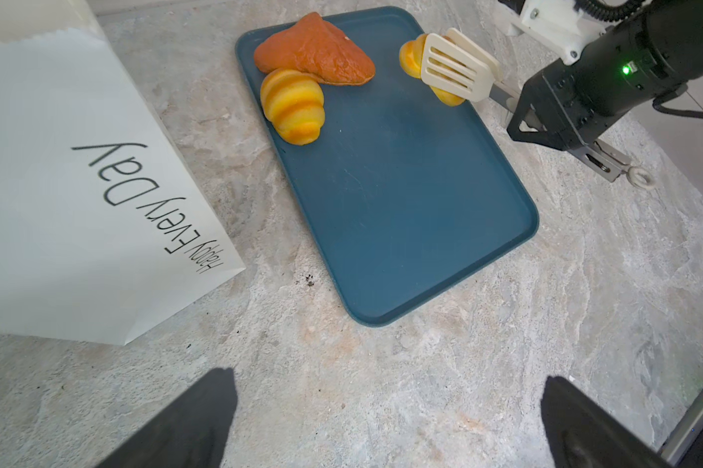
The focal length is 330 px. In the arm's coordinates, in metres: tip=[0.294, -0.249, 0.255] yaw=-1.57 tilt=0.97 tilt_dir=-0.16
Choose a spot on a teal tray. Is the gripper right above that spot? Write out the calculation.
Teal tray: at (395, 195)
Where the gripper would land: (325, 385)
Offset right in the picture ≈ 0.065 m
Offset up in the picture ≈ 0.183 m
Picture right, in the arm's axes = (cos(yaw), sin(yaw)) = (cos(-1.57), sin(-1.57)) = (0.001, -1.000)
Picture up, in the arm's axes = (-sin(yaw), cos(yaw)) = (1.000, 0.001)
Move = offset right · picture right + offset up · picture up = 0.065 · (0.001, -1.000) + 0.183 · (1.000, 0.001) = (0.183, -0.065) m
Goal = tip + move = (0.294, -0.249) + (0.183, -0.065) = (0.477, -0.314) m
Distance to move = √(0.183² + (-0.065)²) = 0.194 m
Lined up (within 0.02 m)? 0.194 ≥ 0.02, so no
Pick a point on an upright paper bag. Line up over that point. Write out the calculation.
Upright paper bag: at (32, 166)
Where the gripper would land: (325, 385)
Offset right in the picture ≈ -0.120 m
Offset up in the picture ≈ 0.063 m
Picture right, in the arm's axes = (cos(yaw), sin(yaw)) = (cos(-1.57), sin(-1.57)) = (0.001, -1.000)
Picture up, in the arm's axes = (-sin(yaw), cos(yaw)) = (1.000, 0.001)
Move = offset right · picture right + offset up · picture up = -0.120 · (0.001, -1.000) + 0.063 · (1.000, 0.001) = (0.063, 0.120) m
Goal = tip + move = (0.294, -0.249) + (0.063, 0.120) = (0.357, -0.129) m
Distance to move = √(0.063² + 0.120²) = 0.136 m
Lined up before the move (within 0.02 m)? 0.136 ≥ 0.02, so no
